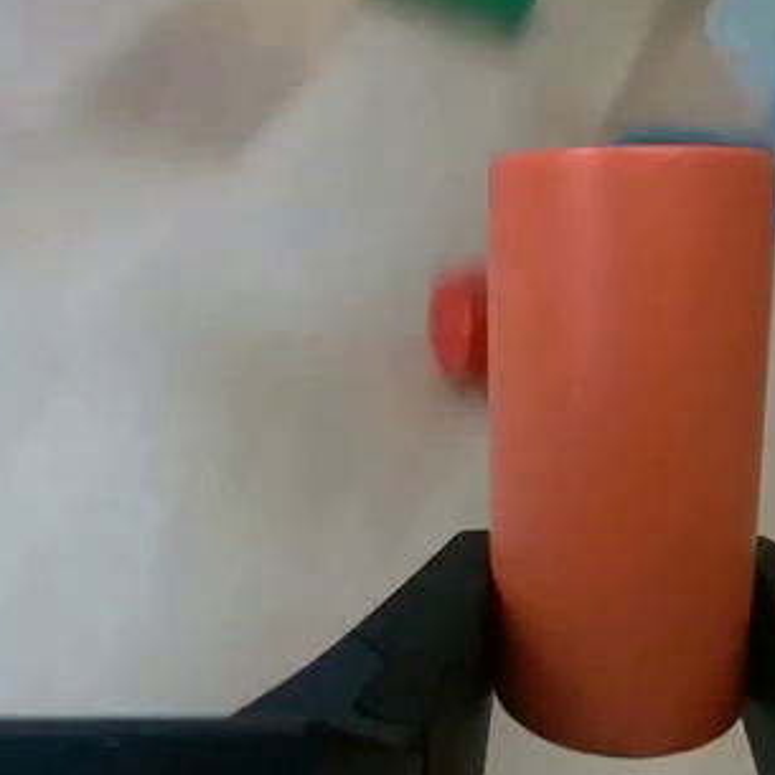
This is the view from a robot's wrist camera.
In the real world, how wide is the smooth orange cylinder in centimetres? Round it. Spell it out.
three centimetres
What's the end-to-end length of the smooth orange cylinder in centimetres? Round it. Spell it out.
six centimetres
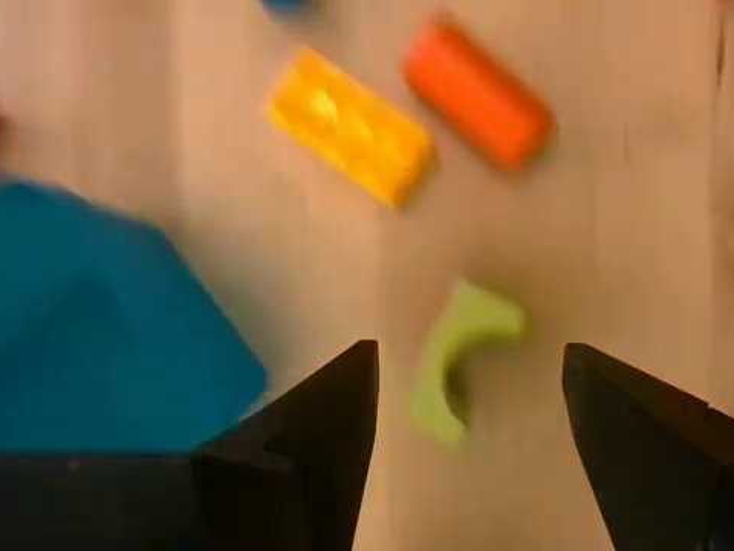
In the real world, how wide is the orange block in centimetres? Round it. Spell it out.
three centimetres
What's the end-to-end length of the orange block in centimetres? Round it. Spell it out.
six centimetres
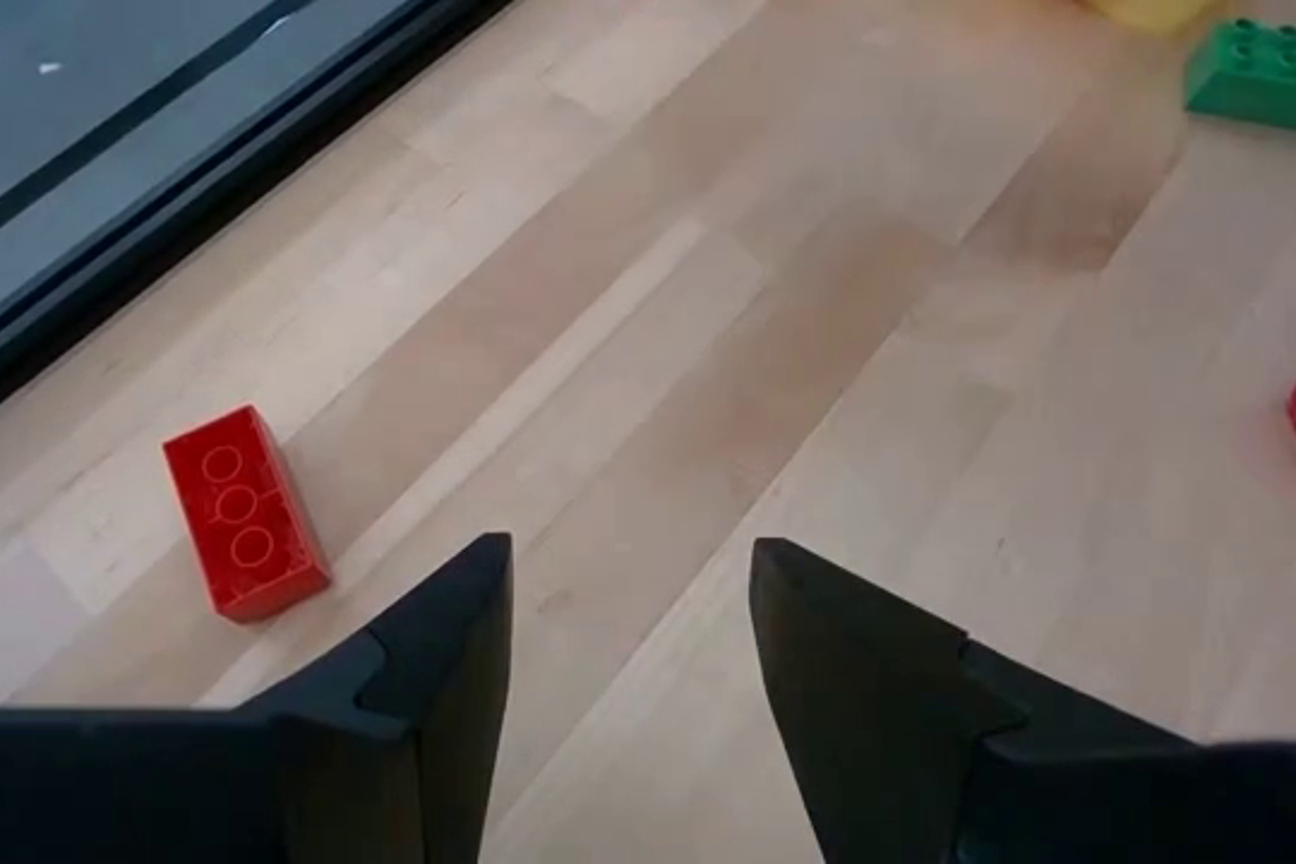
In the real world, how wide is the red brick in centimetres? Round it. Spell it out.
three centimetres
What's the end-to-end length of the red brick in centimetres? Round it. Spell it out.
seven centimetres
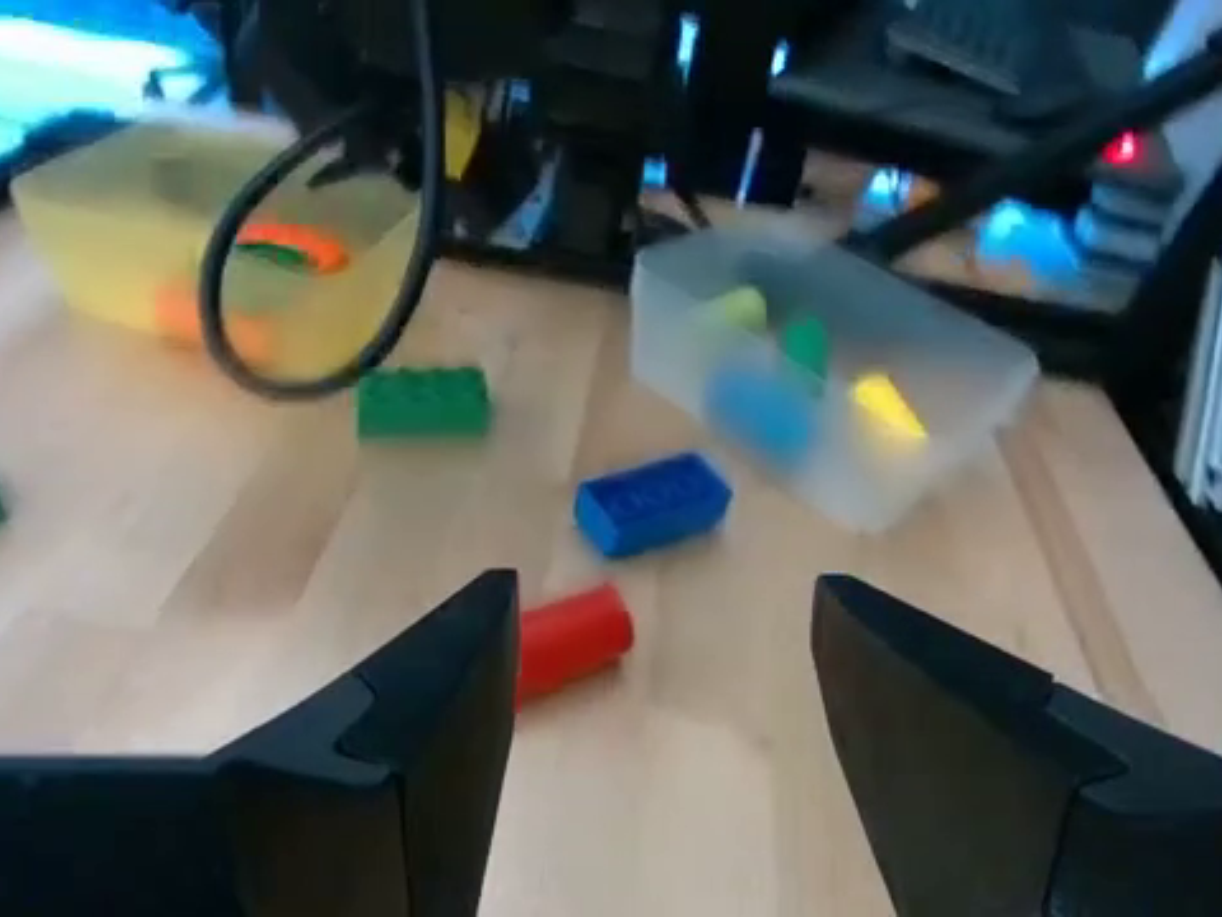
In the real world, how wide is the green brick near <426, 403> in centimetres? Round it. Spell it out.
four centimetres
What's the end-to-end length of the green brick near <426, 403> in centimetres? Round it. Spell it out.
six centimetres
